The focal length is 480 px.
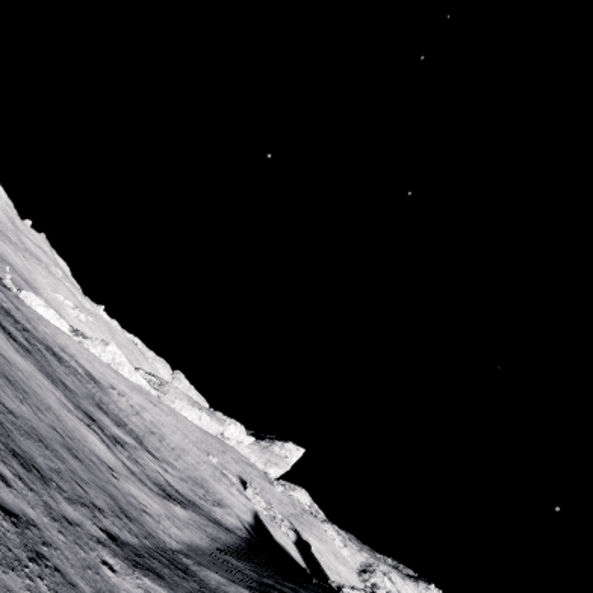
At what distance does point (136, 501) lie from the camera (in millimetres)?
14970

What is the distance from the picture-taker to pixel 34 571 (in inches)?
237

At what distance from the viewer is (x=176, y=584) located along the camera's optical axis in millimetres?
10827

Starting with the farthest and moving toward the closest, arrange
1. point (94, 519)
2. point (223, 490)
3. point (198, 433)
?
point (198, 433) → point (223, 490) → point (94, 519)

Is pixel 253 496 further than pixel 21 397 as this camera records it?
Yes

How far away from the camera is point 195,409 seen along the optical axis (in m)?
43.9

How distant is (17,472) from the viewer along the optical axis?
27.4ft

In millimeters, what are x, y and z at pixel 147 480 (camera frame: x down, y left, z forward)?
(8132, 6577, 19691)

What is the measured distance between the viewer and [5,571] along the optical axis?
5.34 meters

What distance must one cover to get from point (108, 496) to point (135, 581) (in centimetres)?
405

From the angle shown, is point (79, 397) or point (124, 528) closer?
point (124, 528)

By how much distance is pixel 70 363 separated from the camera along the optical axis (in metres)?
26.3

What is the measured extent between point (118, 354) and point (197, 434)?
955 centimetres

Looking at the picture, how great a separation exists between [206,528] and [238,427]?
29.0m

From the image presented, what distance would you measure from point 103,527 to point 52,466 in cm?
192

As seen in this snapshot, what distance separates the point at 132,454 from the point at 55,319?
57.0ft

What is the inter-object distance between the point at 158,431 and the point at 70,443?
18.2 meters

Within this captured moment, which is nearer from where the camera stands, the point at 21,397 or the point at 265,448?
the point at 21,397

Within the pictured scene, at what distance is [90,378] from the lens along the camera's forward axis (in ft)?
90.6

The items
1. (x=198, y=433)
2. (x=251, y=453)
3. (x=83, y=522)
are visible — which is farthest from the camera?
(x=251, y=453)

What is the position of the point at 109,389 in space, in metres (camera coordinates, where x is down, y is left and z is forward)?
(6.16, 12.25, 29.59)

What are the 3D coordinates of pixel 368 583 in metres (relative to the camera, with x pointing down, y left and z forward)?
(24.96, -6.04, 40.34)

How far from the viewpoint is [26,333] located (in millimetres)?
23320
